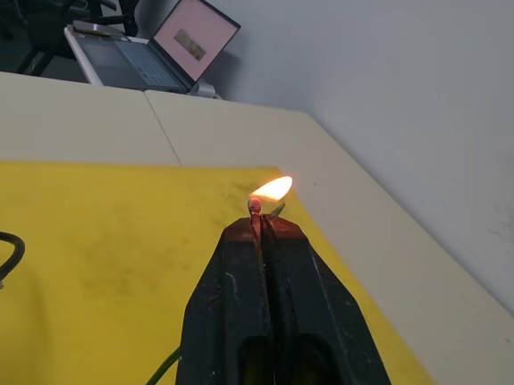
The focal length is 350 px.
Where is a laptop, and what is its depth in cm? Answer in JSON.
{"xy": [169, 63], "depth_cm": 102.4}
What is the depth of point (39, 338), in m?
0.223
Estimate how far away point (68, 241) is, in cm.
28.8
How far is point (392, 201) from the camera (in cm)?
61.4
